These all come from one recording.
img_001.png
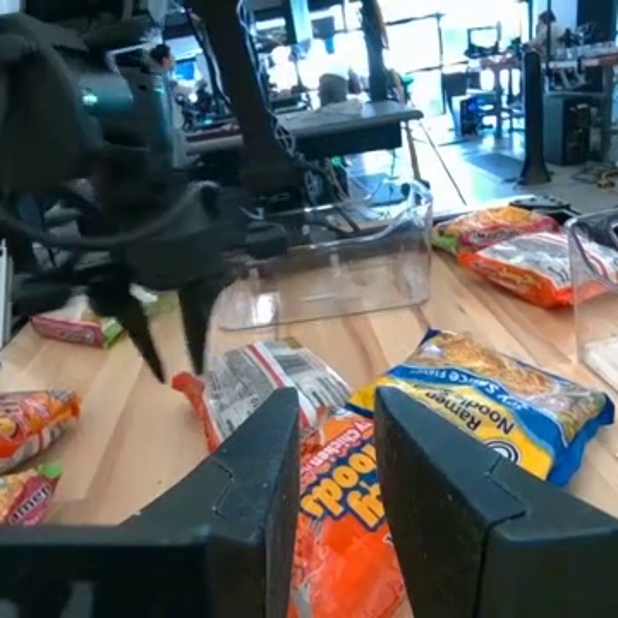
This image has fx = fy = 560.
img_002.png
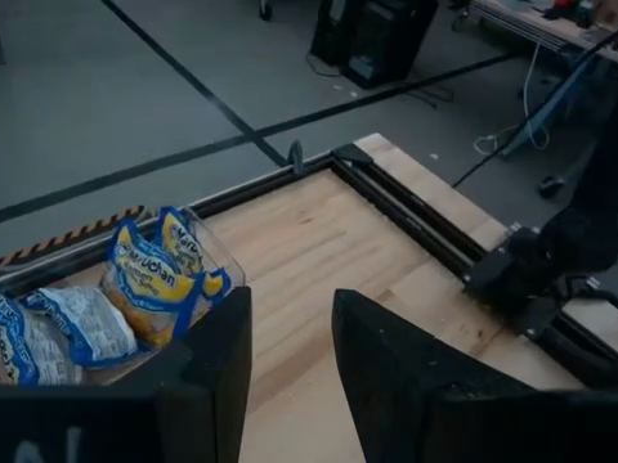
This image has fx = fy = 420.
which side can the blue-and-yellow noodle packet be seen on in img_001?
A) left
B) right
B) right
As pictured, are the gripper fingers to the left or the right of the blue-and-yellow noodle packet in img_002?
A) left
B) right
B) right
